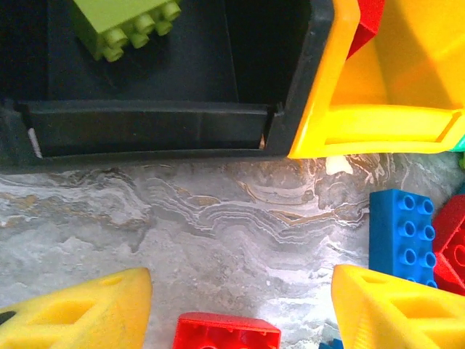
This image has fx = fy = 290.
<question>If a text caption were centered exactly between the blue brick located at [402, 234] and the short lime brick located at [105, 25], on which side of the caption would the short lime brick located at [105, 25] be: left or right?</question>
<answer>left</answer>
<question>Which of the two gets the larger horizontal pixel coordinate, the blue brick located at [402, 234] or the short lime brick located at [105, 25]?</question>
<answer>the blue brick</answer>
